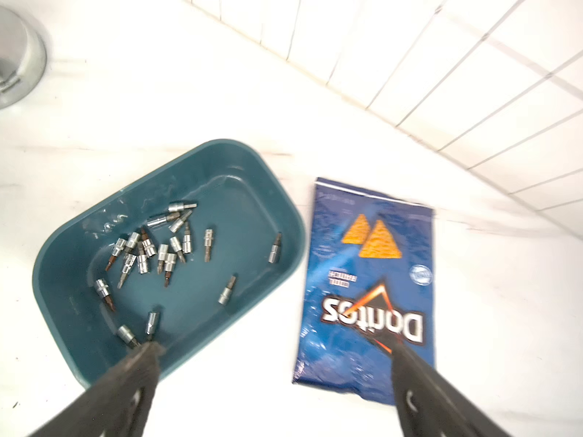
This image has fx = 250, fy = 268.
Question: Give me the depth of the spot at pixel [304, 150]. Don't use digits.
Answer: thirty-six centimetres

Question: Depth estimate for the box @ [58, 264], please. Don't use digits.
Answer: twenty-two centimetres

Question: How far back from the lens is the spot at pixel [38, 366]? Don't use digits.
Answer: twenty-four centimetres

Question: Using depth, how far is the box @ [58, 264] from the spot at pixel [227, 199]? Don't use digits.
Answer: eighteen centimetres

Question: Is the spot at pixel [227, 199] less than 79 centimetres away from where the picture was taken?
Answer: yes

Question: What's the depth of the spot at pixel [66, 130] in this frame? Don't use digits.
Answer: thirty centimetres

